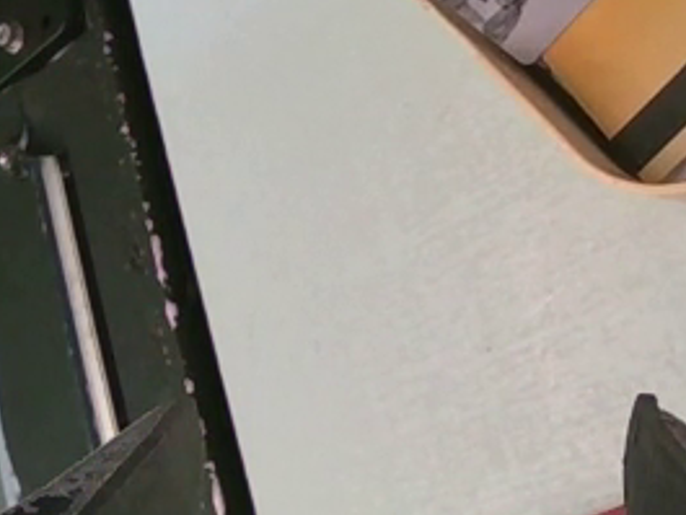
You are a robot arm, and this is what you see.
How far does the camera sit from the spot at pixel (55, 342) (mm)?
about 490 mm
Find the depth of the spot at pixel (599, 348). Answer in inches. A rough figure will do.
about 13 in
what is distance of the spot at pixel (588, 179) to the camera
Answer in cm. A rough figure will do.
about 34 cm
